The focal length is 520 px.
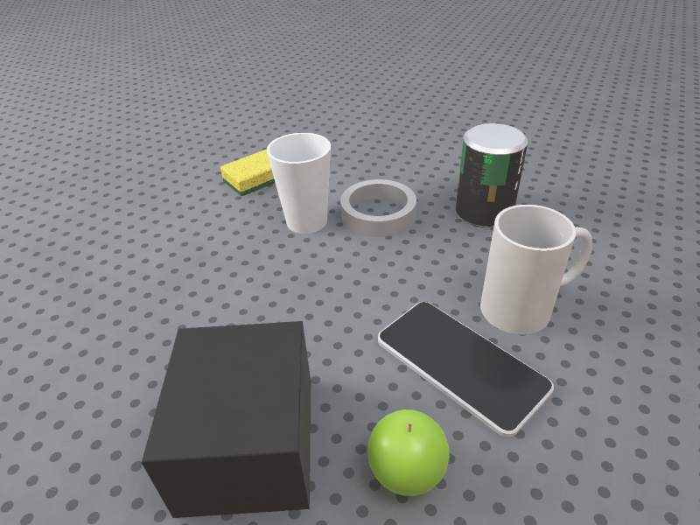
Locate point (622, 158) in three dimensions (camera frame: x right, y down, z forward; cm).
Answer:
(40.7, -15.5, 77.8)

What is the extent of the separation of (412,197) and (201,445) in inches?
16.83

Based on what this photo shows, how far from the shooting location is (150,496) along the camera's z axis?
408 mm

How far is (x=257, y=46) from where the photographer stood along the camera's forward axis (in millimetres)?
1242

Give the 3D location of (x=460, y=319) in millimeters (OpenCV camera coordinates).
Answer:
(115, 59, 540)

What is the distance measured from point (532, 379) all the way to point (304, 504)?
227mm

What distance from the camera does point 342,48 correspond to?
47.59 inches

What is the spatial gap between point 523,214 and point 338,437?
275 mm

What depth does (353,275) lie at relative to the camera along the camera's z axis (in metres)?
0.600

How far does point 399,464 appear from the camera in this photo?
1.212 feet

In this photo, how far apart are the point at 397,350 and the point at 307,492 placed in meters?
0.163

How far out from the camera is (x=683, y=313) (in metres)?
0.535

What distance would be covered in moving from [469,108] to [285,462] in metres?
0.760

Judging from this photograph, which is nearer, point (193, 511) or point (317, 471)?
point (193, 511)

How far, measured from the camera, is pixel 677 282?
571mm

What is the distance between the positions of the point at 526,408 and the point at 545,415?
0.77 inches

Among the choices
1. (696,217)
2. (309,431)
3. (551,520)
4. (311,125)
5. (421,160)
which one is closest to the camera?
(551,520)

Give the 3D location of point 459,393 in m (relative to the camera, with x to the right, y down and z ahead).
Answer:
(0.097, 0.116, 0.461)

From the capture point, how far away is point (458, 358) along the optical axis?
491mm

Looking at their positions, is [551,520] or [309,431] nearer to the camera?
[551,520]

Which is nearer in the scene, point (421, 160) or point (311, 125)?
point (421, 160)

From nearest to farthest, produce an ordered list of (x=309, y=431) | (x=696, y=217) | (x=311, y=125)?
(x=309, y=431)
(x=696, y=217)
(x=311, y=125)

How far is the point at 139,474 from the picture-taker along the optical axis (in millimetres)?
423
